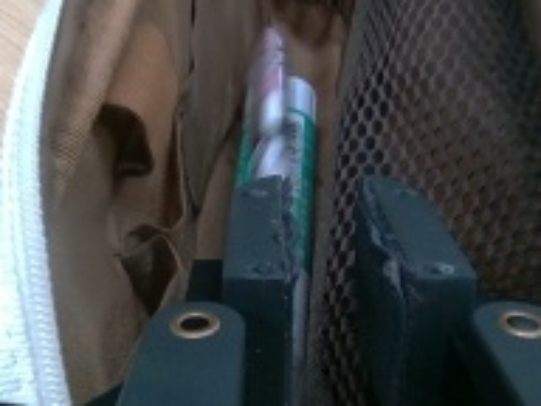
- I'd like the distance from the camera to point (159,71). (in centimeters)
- Approximately 11.8cm.
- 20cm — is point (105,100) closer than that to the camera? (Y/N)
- Y.
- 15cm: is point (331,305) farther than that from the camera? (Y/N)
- N.
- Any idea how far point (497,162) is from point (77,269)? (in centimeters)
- Close to 8.0cm.
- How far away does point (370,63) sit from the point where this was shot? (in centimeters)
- Around 15.7cm.
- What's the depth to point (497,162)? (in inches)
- 4.7in from the camera.
